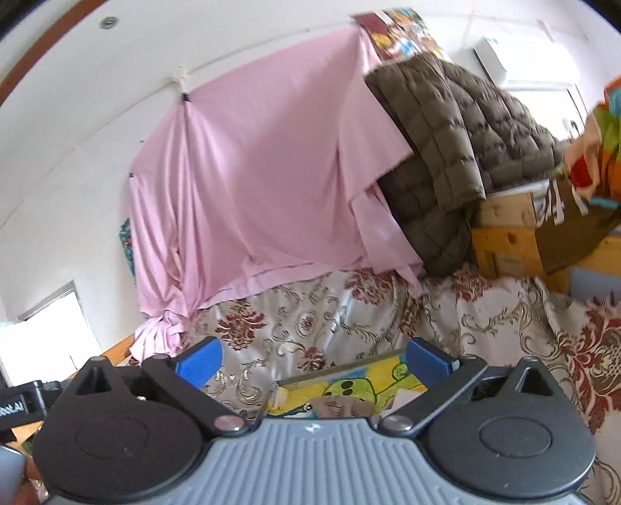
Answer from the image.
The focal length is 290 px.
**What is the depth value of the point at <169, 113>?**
43.0 in

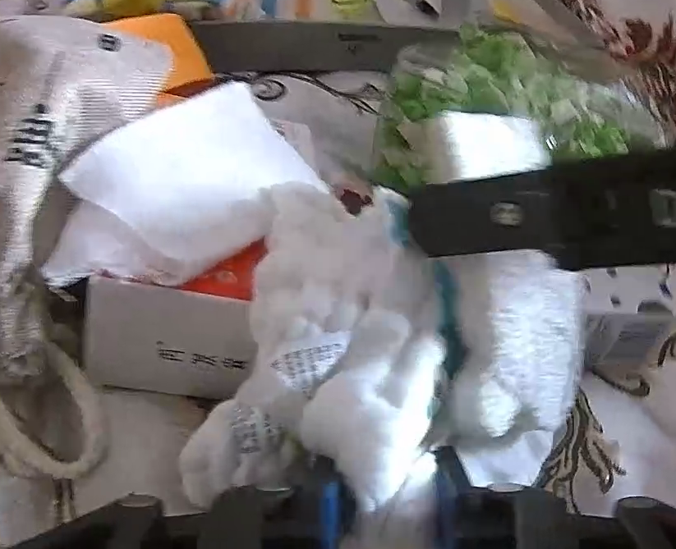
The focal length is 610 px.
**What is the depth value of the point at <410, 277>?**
5.4 in

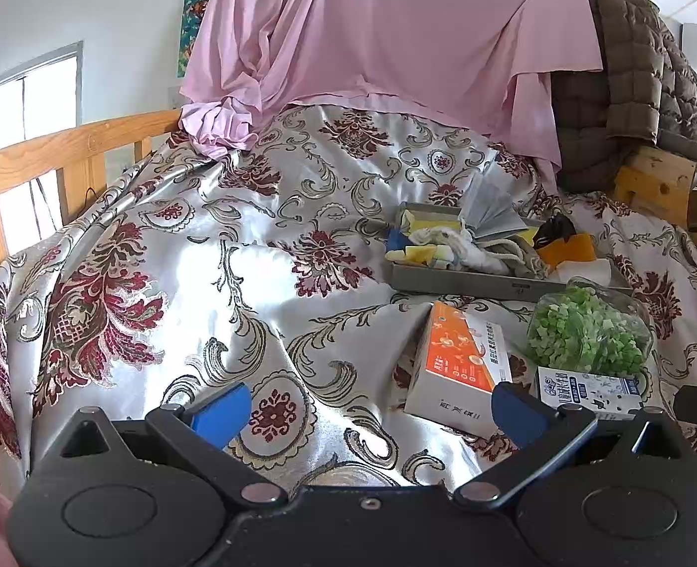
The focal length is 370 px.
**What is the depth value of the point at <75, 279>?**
10.2 in

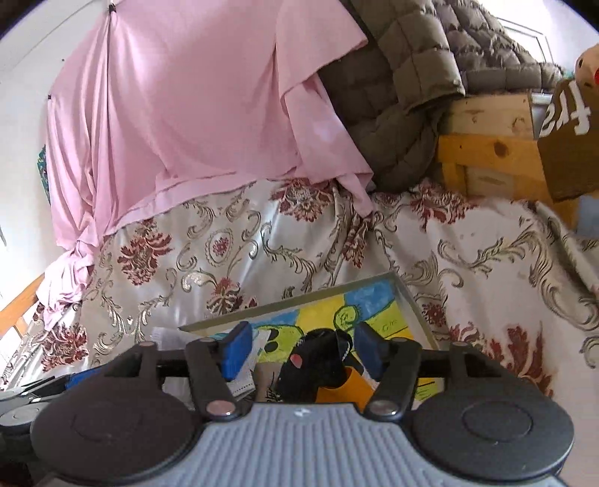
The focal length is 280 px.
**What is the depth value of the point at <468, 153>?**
15.8 in

